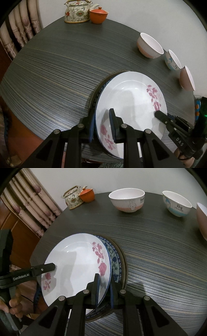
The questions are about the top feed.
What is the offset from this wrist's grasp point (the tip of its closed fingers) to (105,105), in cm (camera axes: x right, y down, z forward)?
(0.4, -0.6, 0.7)

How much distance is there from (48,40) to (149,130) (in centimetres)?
34.7

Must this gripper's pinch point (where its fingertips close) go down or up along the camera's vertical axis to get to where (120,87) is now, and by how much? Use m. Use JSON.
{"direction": "up", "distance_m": 0.038}

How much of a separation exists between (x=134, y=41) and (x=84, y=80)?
284 millimetres

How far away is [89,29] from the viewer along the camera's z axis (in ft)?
0.818

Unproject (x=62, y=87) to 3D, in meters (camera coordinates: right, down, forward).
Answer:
(-0.089, -0.003, 0.159)

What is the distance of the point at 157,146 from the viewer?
46mm

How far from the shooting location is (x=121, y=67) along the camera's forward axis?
21.2cm

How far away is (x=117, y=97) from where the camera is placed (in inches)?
6.10

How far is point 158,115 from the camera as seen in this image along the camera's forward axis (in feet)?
0.518

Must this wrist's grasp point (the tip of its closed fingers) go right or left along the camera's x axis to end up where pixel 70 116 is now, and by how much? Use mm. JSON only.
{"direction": "left", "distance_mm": 66}

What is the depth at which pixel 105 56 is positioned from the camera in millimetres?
213

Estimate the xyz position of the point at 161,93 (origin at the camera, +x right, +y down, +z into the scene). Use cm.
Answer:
(15.7, 1.2, 17.3)

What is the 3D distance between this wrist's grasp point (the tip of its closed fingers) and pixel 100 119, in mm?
17

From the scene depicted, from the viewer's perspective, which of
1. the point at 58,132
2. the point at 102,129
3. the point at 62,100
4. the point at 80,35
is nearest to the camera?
the point at 58,132

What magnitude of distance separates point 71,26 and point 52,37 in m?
0.098

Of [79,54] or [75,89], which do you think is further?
[79,54]

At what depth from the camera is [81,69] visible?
0.601 feet

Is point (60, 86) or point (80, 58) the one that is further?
point (80, 58)

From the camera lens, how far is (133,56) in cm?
24.3

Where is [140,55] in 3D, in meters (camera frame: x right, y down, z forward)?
(0.142, -0.127, 0.258)

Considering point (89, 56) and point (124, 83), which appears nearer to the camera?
point (124, 83)

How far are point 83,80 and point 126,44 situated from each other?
0.218 meters

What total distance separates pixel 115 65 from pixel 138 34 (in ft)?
0.971

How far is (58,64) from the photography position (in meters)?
0.173

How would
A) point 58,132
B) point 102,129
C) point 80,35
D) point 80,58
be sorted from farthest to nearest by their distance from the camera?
point 80,35 > point 80,58 > point 102,129 > point 58,132

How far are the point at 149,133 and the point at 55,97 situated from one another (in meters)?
0.173
